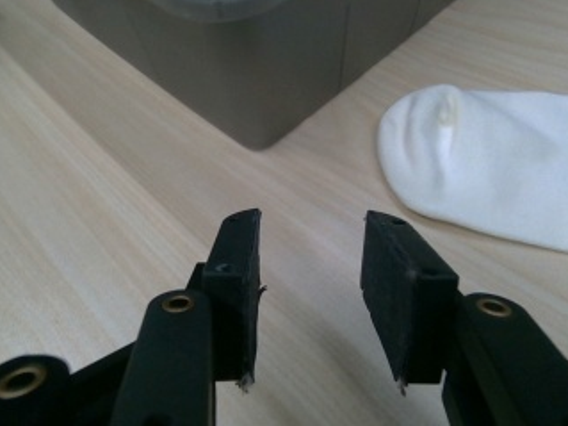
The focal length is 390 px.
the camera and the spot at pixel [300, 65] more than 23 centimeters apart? No
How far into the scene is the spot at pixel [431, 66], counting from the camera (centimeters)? 20.3 centimeters
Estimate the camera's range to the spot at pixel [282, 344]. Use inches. 5.4 inches
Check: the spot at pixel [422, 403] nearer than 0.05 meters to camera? No
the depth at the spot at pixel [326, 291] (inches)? 5.7 inches
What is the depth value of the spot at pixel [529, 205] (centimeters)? 15.6 centimeters
